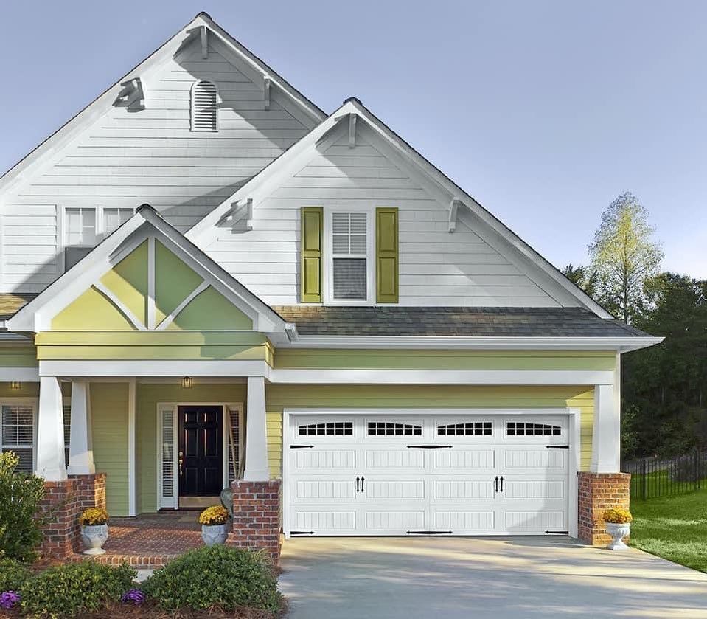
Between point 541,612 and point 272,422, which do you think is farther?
point 272,422

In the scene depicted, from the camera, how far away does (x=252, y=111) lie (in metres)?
14.4

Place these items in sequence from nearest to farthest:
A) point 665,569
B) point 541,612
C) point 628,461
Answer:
point 541,612 < point 665,569 < point 628,461

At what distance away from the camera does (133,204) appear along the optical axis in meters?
14.0

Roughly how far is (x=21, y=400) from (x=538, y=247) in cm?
3118

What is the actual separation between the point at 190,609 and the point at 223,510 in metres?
3.16

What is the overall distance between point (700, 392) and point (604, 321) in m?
27.4

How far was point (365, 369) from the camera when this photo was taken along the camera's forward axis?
1236cm

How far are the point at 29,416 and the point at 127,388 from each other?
1.81 meters

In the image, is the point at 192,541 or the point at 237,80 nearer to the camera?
the point at 192,541

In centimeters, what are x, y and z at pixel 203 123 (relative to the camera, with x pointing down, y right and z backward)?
(-355, -288, -1433)

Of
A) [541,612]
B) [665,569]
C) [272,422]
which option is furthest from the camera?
[272,422]

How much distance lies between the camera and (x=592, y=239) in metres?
35.5

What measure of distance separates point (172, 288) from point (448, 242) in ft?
16.0

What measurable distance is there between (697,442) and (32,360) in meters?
29.2

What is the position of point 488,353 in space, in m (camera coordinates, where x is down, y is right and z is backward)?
(0.72, 2.23, -12.41)

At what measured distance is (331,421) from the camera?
12836 millimetres

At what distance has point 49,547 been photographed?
10359 mm

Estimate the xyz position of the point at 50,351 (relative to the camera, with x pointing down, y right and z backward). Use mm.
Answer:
(592, -4268, -10555)

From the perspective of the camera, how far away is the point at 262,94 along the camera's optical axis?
47.3 feet

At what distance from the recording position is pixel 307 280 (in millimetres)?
12805

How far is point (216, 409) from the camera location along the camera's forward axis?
1454 cm

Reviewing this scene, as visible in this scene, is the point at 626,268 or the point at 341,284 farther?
the point at 626,268
